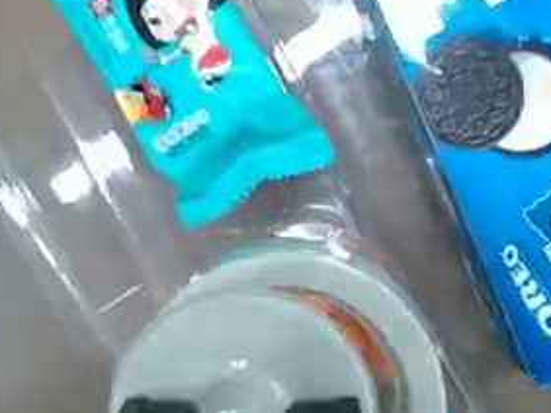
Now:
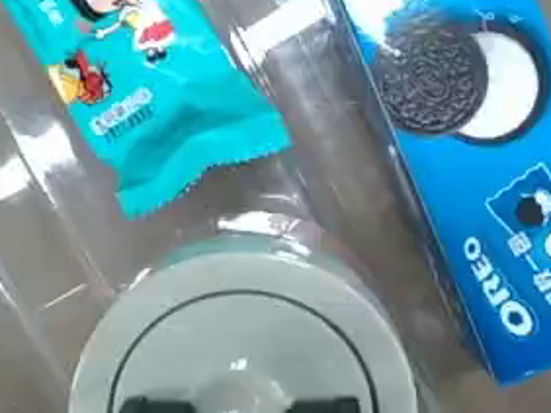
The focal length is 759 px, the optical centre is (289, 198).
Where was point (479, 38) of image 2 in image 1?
[515, 57]
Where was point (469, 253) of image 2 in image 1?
[508, 259]
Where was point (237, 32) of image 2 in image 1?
[283, 52]
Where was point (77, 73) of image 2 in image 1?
[141, 95]
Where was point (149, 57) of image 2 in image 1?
[207, 81]
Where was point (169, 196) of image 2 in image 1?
[225, 207]
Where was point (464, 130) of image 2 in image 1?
[501, 143]
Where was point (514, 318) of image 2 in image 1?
out of view
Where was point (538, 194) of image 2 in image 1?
out of view
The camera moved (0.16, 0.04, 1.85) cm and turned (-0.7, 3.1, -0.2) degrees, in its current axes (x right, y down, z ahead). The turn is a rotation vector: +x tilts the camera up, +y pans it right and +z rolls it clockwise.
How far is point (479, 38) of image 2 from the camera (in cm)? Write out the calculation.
In image 1: (515, 57)
Lens distortion: small
Corrected for the turn = (515, 57) rotated by (0.7, -3.1, 0.2) degrees = (472, 50)
Disparity in y = 50 - 38 = 12 px
Pixels from centre = 50 - 198 = -148 px
Depth = (focal length · move down - pixels from centre · move ahead) / disparity = (759 · 0.04 - (-148) · 1.85) / 12 = (30.36 - (-273.8)) / 12 = 304.16 / 12 = 25.3 cm
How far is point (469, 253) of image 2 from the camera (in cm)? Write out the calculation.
In image 1: (508, 259)
Lens distortion: small
Corrected for the turn = (508, 259) rotated by (0.7, -3.1, 0.2) degrees = (464, 250)
Disparity in x = 464 - 469 = -5 px, too small to triangulate
Depth ≈ 25.6 cm
